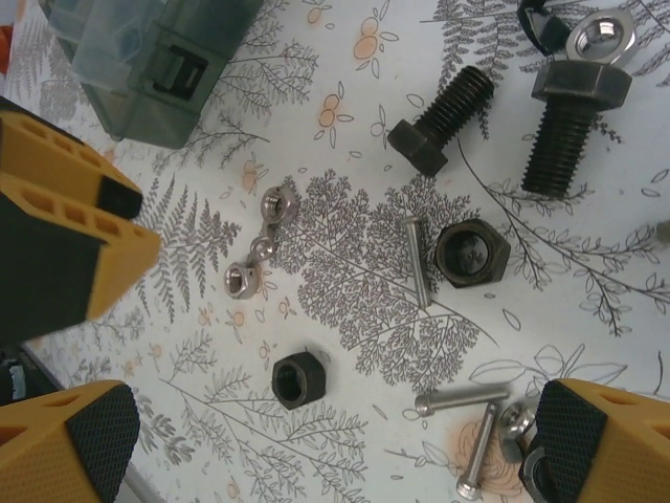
Input: Give the two-axis move, ignoring depth, that centers the gripper on the organiser box @ column 157, row 62. Answer in centimeters. Count right and up as positive.
Output: (-9.9, 6.5)
Input: State whether the screws @ column 417, row 261 appears left or right of the gripper.
Output: right
Input: Along the approach direction, how far is the screws @ column 417, row 261 past the fingertips, in centimeters?
Output: 7.8
